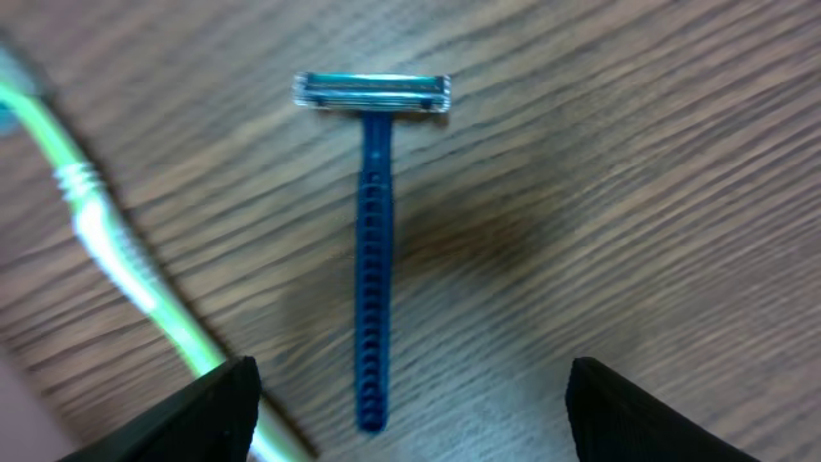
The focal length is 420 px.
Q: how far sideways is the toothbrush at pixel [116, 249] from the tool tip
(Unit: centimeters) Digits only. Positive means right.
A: -9.2
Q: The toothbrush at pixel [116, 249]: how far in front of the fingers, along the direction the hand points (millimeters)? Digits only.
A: 43
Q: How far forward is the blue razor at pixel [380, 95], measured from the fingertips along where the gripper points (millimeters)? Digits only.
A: 52
